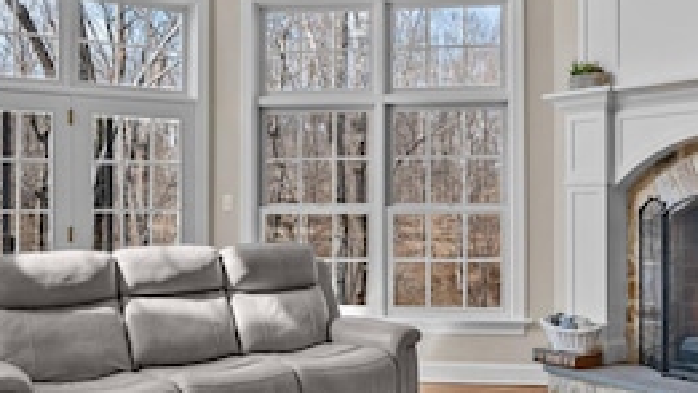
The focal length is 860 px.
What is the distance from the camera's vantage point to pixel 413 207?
588 centimetres

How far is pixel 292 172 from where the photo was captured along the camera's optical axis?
19.7 feet

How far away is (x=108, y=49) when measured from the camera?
5.74 metres

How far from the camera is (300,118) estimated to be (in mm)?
6026

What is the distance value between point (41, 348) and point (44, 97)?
2.18 meters

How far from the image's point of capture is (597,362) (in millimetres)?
4885

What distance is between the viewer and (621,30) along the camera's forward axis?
5.01 meters

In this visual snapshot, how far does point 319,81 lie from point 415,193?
3.41 ft

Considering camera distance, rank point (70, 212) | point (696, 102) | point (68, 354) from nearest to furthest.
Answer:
point (68, 354)
point (696, 102)
point (70, 212)

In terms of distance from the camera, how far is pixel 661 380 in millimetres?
4505

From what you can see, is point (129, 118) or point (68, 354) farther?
point (129, 118)

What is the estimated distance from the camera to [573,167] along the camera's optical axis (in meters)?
5.21

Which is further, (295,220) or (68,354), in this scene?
(295,220)

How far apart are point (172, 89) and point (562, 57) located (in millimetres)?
2644

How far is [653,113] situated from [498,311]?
5.62 feet

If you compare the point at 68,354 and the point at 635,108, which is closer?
the point at 68,354

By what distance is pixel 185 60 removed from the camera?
237 inches

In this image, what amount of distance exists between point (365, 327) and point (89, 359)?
139cm

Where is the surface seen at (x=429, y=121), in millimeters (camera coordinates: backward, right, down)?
(-5879, 556, -518)

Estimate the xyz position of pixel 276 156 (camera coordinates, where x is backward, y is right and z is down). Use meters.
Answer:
(-6.04, -0.50, -0.28)

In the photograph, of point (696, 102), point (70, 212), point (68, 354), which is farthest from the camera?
point (70, 212)

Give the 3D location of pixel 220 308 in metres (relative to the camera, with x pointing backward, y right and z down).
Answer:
(-4.38, -0.65, 0.57)

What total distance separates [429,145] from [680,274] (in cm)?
189
